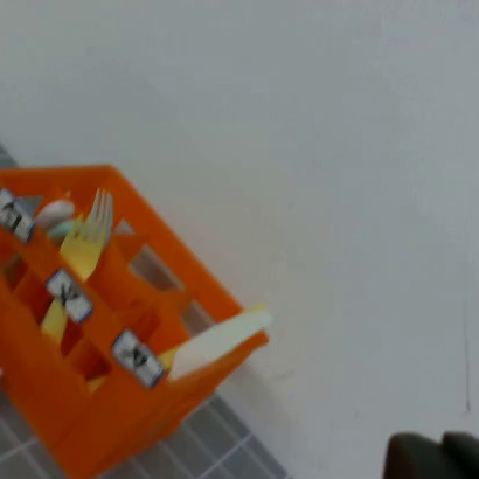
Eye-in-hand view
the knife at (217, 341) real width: 20 mm
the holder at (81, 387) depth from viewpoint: 464 mm
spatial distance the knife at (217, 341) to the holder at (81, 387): 95 mm
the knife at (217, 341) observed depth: 450 mm
